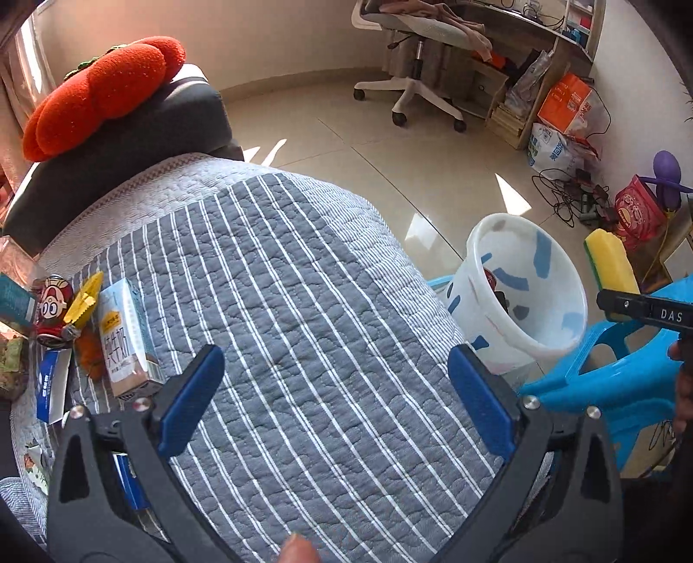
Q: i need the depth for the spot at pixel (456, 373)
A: 9.7 cm
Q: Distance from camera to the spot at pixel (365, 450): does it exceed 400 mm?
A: no
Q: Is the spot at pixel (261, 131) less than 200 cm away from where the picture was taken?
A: yes
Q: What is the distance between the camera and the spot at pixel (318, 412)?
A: 19.8 cm
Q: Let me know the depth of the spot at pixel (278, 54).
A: 105.8 cm
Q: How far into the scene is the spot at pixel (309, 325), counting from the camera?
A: 23.7 cm
